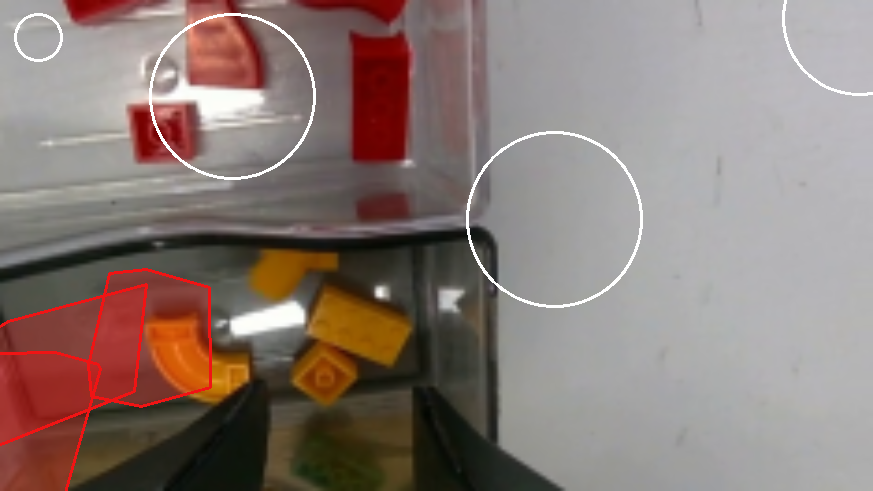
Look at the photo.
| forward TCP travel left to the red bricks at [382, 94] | 7.9 cm |
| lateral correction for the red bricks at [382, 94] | right |
